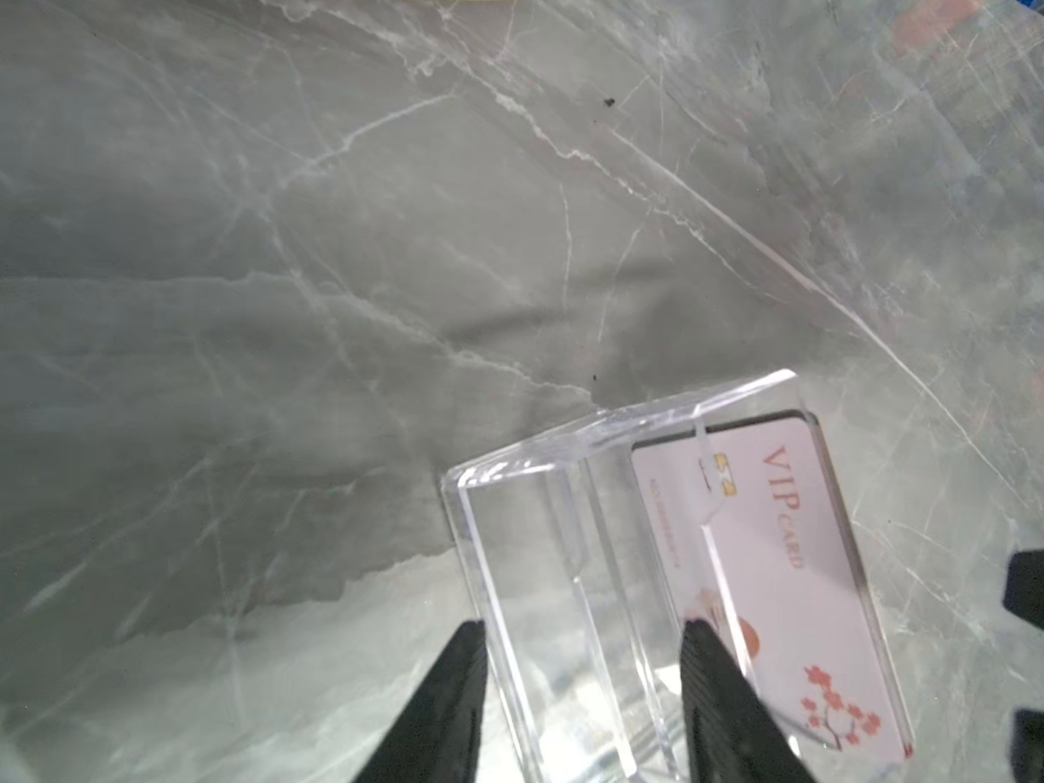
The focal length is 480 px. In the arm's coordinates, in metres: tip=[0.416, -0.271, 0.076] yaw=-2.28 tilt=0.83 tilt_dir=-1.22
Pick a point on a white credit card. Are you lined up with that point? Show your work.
White credit card: at (747, 478)
Where the gripper would land, going straight down: (489, 597)
Gap right in the image ~ 0.052 m
Gap up in the image ~ 0.031 m
Image right, in the arm's axes = (cos(yaw), sin(yaw)) = (cos(-2.28), sin(-2.28)) = (-0.651, -0.759)
Image up, in the arm's axes = (-sin(yaw), cos(yaw)) = (0.759, -0.651)
Move = gap right * image right + gap up * image up = 0.052 * (-0.651, -0.759) + 0.031 * (0.759, -0.651) = (-0.010, -0.060) m
New position = tip + move = (0.416, -0.271) + (-0.010, -0.060) = (0.406, -0.331) m
Distance to move = sqrt((-0.010)**2 + (-0.060)**2) = 0.061 m
Lined up (within 0.02 m)? 0.061 >= 0.02, so no
